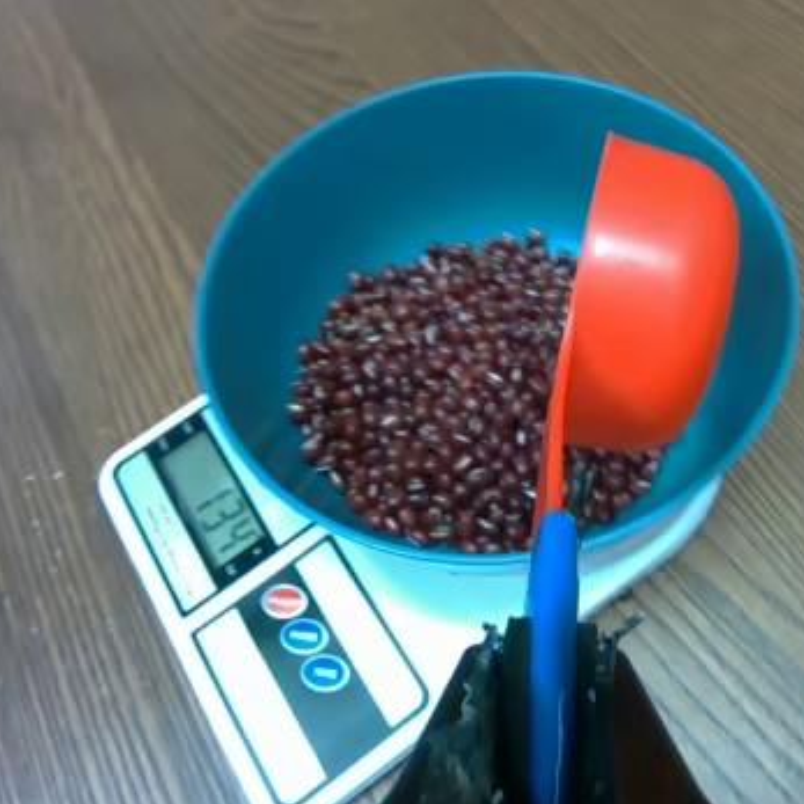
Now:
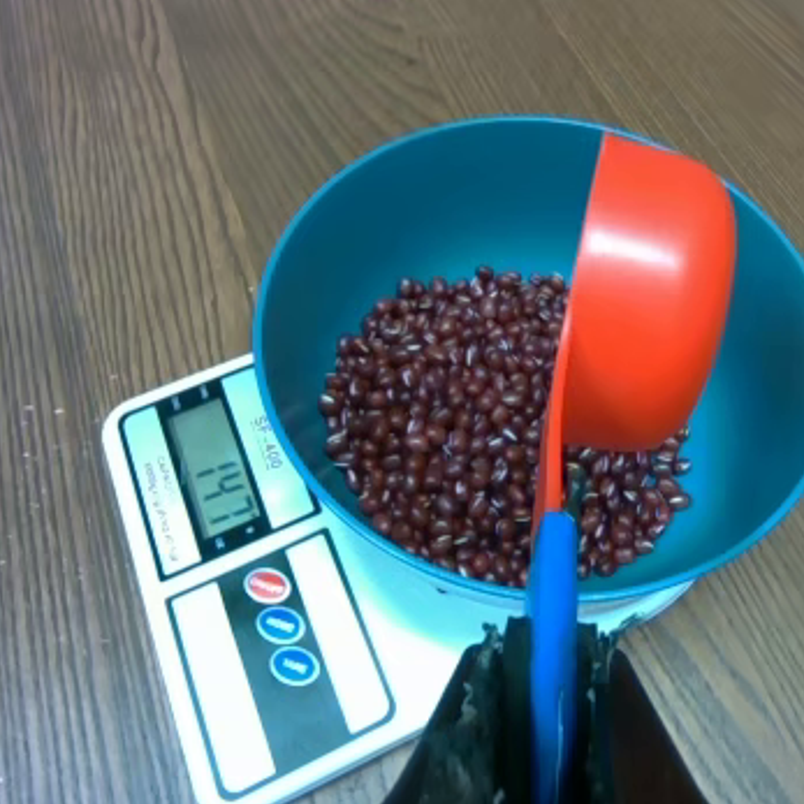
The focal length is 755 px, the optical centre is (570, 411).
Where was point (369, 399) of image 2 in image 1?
[337, 399]
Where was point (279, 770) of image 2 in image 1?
[329, 774]
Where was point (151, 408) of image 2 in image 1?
[141, 454]
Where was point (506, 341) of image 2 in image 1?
[465, 313]
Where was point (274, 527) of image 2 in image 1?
[279, 543]
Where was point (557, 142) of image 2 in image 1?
[470, 99]
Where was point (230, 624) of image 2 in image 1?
[256, 645]
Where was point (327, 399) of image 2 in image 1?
[296, 408]
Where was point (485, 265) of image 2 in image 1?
[433, 242]
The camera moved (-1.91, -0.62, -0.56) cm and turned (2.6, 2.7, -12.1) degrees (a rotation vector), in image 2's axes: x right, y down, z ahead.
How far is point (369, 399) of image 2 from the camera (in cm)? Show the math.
In image 1: (337, 399)
Lens distortion: small
With the camera's turn undone = (337, 399) rotated by (-2.6, -2.7, 12.1) degrees = (302, 380)
Parallax in x = 302 - 369 = -67 px
Pixels from centre = 302 - 570 = -268 px
Depth = (focal length · move right - pixels from centre · move ahead) / parallax = (755 · (-1.91) - (-268) · (-0.56)) / (-67) = (-1442.05 - 150.08) / (-67) = -1592.13 / (-67) = 23.8 cm
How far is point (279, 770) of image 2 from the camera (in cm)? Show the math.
In image 1: (329, 774)
Lens distortion: small
With the camera's turn undone = (329, 774) rotated by (-2.6, -2.7, 12.1) degrees = (206, 759)
Parallax in x = 206 - 279 = -73 px
Pixels from centre = 206 - 570 = -364 px
Depth = (focal length · move right - pixels from centre · move ahead) / parallax = (755 · (-1.91) - (-364) · (-0.56)) / (-73) = (-1442.05 - 203.84) / (-73) = -1645.89 / (-73) = 22.5 cm
